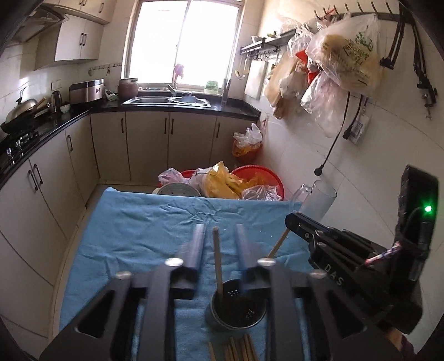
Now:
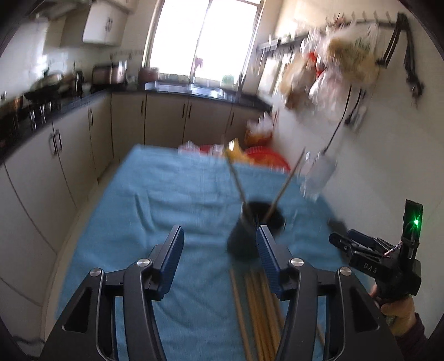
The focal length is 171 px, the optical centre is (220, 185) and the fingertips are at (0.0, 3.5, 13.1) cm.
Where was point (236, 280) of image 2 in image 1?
[215, 354]
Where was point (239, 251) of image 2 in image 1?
[216, 328]
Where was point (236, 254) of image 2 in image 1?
[213, 328]
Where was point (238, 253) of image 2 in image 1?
[216, 328]
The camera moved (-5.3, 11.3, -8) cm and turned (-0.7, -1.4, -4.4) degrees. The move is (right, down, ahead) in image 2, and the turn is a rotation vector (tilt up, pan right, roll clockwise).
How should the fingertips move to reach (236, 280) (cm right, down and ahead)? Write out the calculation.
In image 1: (215, 354)
Lens distortion: too large to triangulate
Estimated depth ≈ 27.4 cm
Right of the camera ≈ 2.8 cm
Down from the camera ≈ 17.2 cm
From the fingertips = (right, down, depth) - fingertips = (2.8, 17.2, 27.4) - (0.0, 3.5, 13.1) = (2.8, 13.7, 14.3) cm
Between the fingers? no
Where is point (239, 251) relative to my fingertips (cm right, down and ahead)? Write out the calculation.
In image 1: (216, 328)
Lens distortion: too large to triangulate
Estimated depth ≈ 29.6 cm
Right of the camera ≈ 3.3 cm
Down from the camera ≈ 12.1 cm
From the fingertips = (right, down, depth) - fingertips = (3.3, 12.1, 29.6) - (0.0, 3.5, 13.1) = (3.3, 8.6, 16.5) cm
Between the fingers? no
